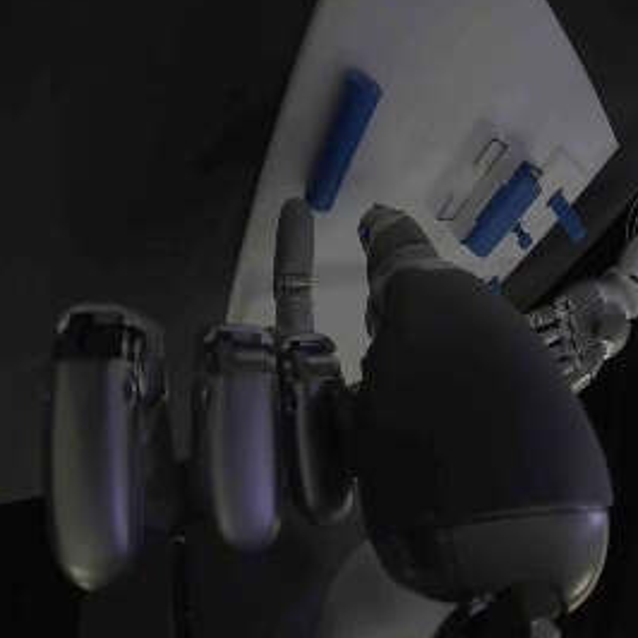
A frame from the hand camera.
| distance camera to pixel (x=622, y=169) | 30.7 centimeters |
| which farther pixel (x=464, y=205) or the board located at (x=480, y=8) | Pixel (x=464, y=205) |
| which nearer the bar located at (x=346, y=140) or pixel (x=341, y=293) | The bar located at (x=346, y=140) |
